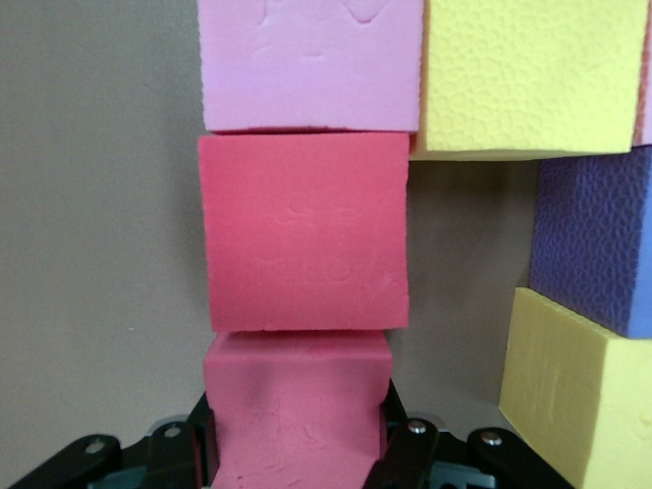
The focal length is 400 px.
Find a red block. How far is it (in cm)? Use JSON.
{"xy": [297, 418], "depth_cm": 12.9}
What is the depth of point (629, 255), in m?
0.125
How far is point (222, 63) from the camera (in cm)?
10.7
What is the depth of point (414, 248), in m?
0.181
